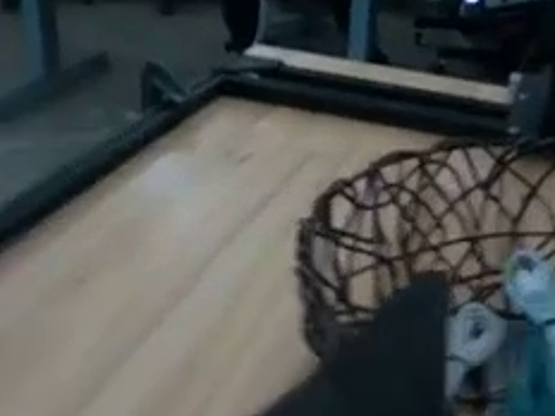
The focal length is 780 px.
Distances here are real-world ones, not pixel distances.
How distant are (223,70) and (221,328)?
1.390 ft

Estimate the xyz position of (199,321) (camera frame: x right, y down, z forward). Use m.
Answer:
(-0.044, 0.069, 0.497)

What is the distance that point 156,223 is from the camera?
1.985 feet

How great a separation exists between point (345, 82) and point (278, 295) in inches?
15.07

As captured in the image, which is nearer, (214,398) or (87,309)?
(214,398)

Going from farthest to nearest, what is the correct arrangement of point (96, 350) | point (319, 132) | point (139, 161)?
point (319, 132)
point (139, 161)
point (96, 350)

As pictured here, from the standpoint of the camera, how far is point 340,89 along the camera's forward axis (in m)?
0.84

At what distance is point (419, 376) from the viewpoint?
75mm

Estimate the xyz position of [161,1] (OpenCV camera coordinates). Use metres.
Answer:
(-0.565, -1.053, 4.123)

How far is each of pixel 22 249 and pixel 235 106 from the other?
30.9 cm

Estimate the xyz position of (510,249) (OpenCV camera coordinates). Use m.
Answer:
(0.175, 0.032, 0.566)

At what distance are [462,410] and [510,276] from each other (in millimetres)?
83

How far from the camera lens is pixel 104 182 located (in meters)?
0.66

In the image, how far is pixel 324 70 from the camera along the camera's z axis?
924mm

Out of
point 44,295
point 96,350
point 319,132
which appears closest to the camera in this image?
point 96,350

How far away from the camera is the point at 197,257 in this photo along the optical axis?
56.5cm

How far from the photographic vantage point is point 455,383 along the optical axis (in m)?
0.41

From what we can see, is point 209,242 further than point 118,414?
Yes

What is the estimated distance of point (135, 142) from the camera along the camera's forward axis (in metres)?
0.71

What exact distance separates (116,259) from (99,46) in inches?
124.21

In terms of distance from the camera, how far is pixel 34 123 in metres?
2.88

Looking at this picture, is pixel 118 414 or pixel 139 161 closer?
pixel 118 414
